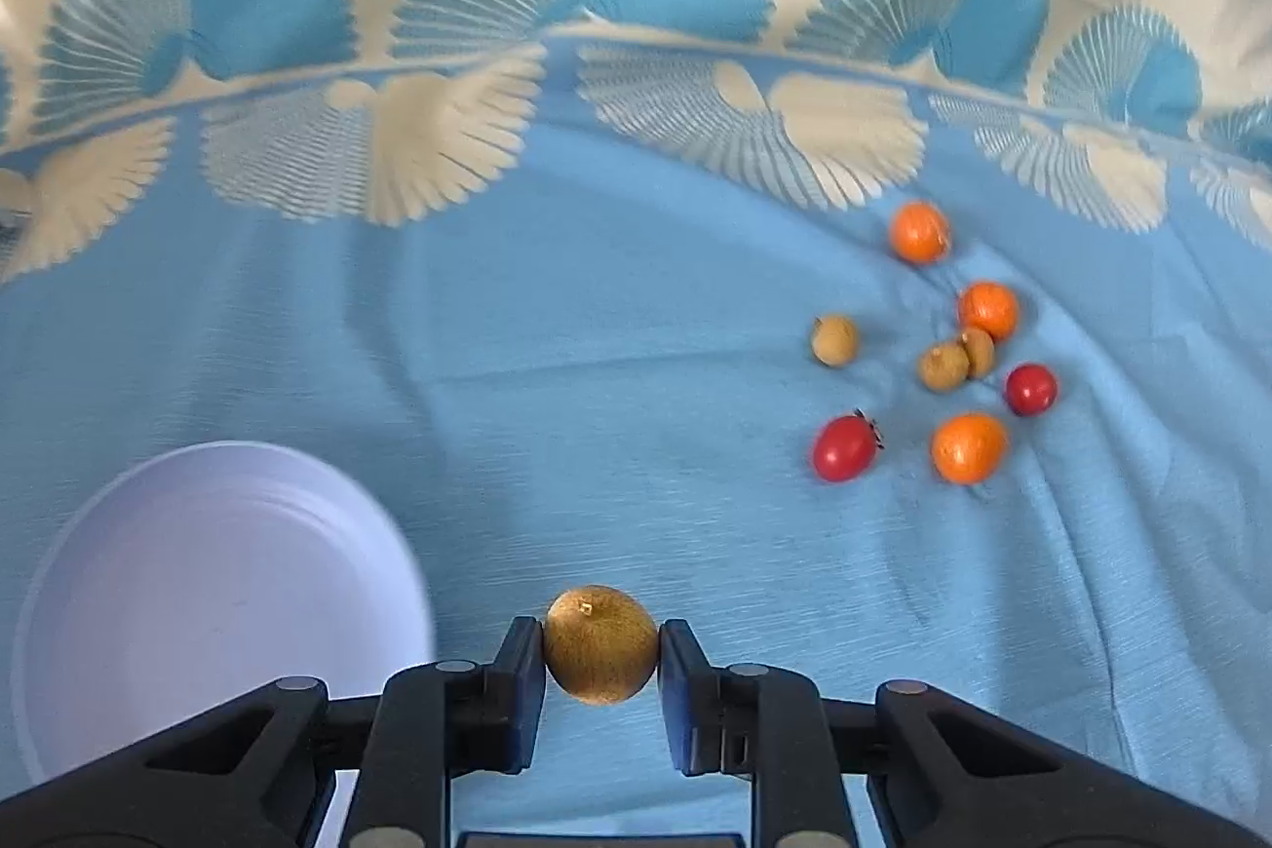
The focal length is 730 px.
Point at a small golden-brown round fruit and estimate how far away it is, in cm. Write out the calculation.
Location: (600, 637)
Edges: (600, 586), (600, 704)
Span in the image = 704 − 586 = 118 px
Real span ≈ 2.2 cm
Distance from the camera = focal length × real span ÷ span in the image = 730 × 2.2 ÷ 118 = 13.6 cm
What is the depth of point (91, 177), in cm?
39.8
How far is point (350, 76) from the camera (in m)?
0.435
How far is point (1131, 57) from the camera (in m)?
0.495
